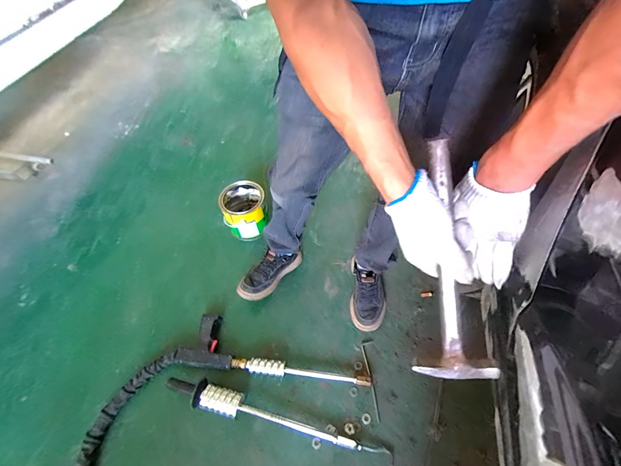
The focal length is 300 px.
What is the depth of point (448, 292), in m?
0.35
